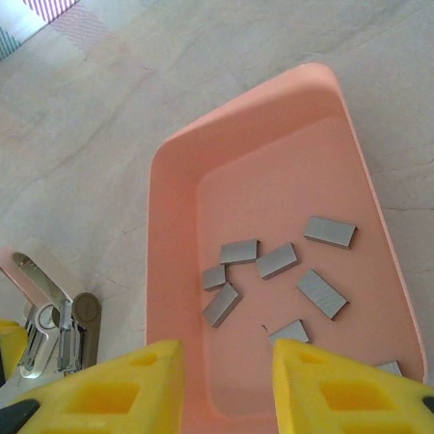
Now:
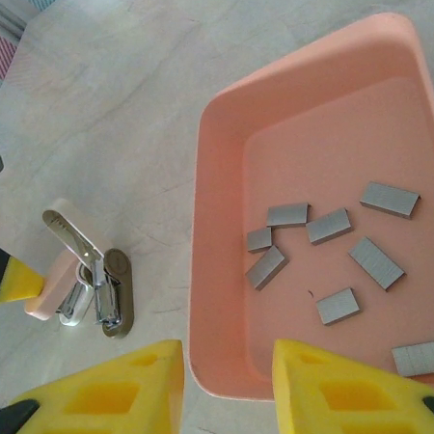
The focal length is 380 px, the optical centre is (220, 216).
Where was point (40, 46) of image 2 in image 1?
out of view
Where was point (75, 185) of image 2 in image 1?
[36, 232]
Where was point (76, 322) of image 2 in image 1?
[37, 374]
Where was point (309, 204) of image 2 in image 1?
[258, 240]
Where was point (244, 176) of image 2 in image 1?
[198, 215]
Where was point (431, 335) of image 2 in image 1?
[375, 360]
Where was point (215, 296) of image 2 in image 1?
[171, 337]
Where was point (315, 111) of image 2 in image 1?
[260, 151]
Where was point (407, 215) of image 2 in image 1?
[346, 246]
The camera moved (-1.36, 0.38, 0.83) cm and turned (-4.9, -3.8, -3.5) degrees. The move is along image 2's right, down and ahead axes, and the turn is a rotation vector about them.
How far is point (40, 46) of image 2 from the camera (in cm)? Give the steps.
Same point in image 1: out of view, so can't triangulate
Depth ≈ 66.7 cm
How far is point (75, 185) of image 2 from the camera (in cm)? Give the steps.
Same point in image 1: (36, 232)
Lens distortion: small
Without the rotation = (36, 232) rotated by (4.9, 3.8, 3.5) degrees = (66, 189)
Shift in x = 66 - 75 = -9 px, too small to triangulate
Depth ≈ 40.8 cm
